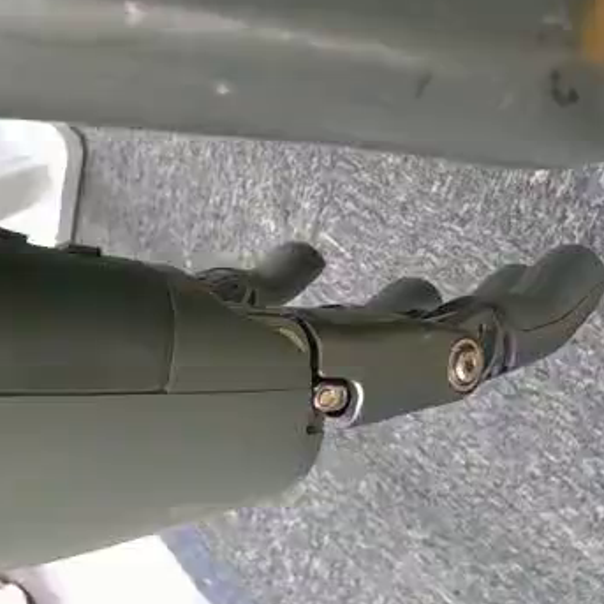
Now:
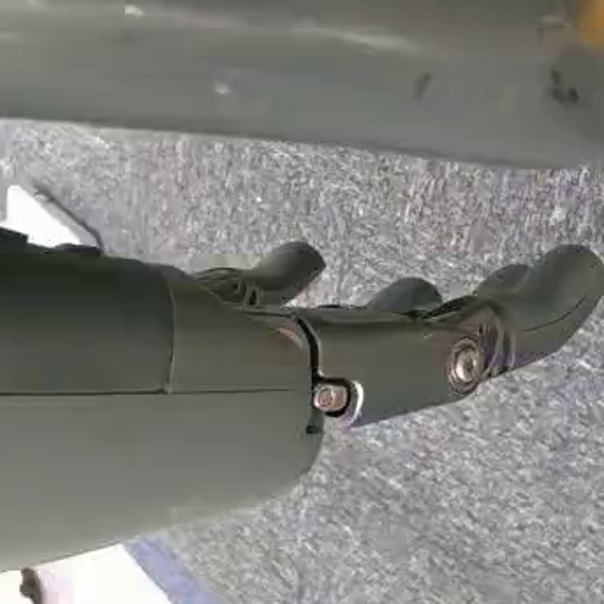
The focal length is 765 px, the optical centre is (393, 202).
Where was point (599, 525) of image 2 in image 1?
[541, 472]
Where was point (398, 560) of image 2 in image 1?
[349, 482]
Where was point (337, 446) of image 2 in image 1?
hidden
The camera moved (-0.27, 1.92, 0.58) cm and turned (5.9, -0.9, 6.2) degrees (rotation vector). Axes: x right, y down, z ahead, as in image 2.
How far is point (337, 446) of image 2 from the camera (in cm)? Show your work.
In image 1: hidden, so can't triangulate
Depth by eye ≈ 86.9 cm
